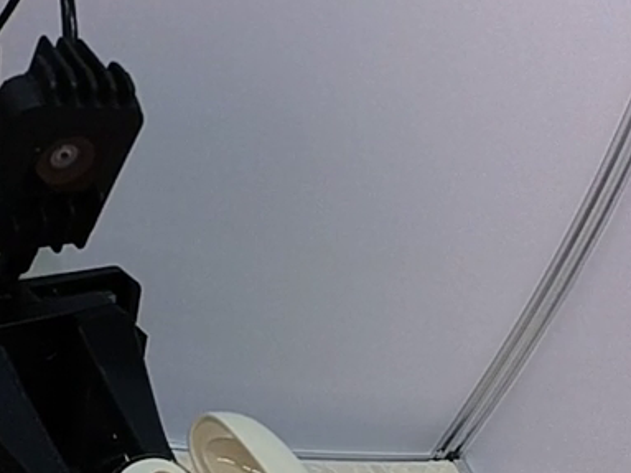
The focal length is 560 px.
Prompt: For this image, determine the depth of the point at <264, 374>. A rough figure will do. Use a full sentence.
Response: From the viewpoint of this photo, the point at <264, 374> is 670 millimetres away.

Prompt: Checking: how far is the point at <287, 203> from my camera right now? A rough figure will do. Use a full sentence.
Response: Looking through the camera, the point at <287, 203> is about 573 millimetres away.

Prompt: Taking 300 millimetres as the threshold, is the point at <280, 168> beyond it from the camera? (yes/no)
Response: yes

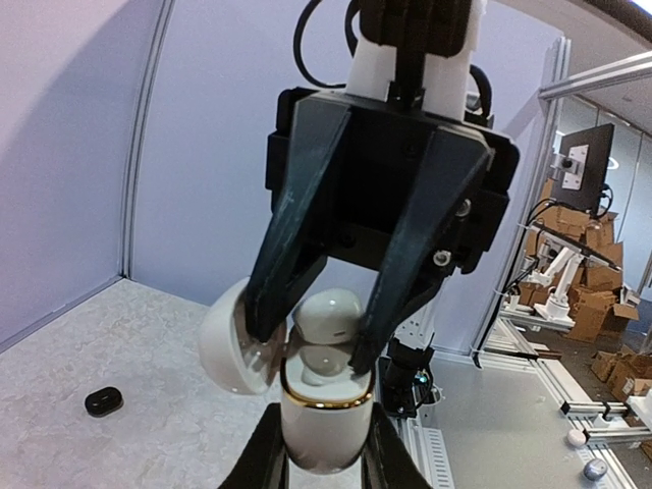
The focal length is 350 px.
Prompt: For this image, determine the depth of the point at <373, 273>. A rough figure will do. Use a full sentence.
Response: From the viewpoint of this photo, the point at <373, 273> is 848 millimetres away.

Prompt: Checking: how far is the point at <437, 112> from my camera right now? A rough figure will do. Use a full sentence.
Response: Looking through the camera, the point at <437, 112> is about 119 millimetres away.

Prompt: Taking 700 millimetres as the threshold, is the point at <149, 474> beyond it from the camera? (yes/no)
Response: no

